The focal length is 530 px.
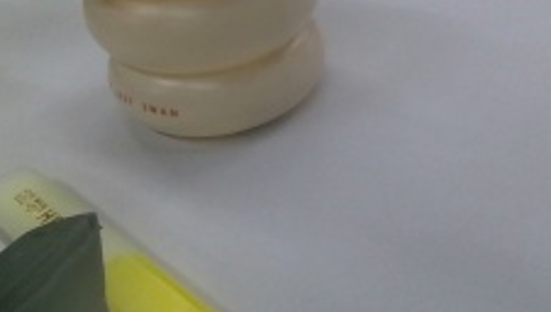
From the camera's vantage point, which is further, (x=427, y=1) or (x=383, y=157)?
(x=427, y=1)

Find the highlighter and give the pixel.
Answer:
(108,288)

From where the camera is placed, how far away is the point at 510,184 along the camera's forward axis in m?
0.195

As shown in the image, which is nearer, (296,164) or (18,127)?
(296,164)

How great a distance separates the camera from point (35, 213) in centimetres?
19.3

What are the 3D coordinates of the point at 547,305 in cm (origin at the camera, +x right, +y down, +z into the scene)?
(8.2, 4.5, 15.3)

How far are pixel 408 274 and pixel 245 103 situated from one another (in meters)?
0.098

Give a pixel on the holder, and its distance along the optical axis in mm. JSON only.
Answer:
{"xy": [196, 10], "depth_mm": 200}

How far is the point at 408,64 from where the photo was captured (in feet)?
0.881

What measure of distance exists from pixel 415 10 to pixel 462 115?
0.106 metres

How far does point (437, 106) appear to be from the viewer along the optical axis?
23.9 centimetres

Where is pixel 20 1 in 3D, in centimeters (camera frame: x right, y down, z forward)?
(-18.7, -11.3, 40.5)

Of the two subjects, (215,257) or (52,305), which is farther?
(215,257)

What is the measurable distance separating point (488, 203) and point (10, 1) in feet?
1.229

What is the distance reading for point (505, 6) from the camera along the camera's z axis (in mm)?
303

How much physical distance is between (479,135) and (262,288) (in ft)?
0.372

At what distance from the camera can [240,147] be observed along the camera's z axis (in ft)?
0.761

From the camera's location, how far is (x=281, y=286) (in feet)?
0.560

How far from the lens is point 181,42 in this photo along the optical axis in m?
0.204
